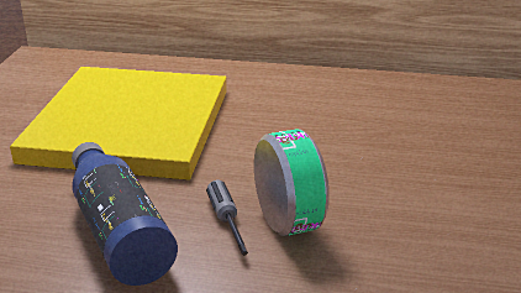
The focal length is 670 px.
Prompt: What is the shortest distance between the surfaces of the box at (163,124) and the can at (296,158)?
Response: ~2.8 inches

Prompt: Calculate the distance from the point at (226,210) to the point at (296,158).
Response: ~3.4 inches

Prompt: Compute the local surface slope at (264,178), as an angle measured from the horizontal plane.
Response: ~90°

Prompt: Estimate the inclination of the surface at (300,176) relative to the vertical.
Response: ~39°

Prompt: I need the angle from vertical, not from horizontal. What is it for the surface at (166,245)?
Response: ~0°

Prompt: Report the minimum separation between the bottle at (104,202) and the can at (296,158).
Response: ~3.5 inches

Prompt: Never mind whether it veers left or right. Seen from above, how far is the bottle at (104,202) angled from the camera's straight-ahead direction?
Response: ~28°

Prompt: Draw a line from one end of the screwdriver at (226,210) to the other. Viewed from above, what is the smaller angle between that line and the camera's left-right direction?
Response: ~73°

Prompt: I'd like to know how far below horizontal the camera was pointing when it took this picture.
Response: ~29°

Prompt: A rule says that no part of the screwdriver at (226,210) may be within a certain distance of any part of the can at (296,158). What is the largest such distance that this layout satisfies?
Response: ~0.8 inches

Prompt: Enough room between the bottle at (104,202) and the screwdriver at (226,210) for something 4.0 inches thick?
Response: no

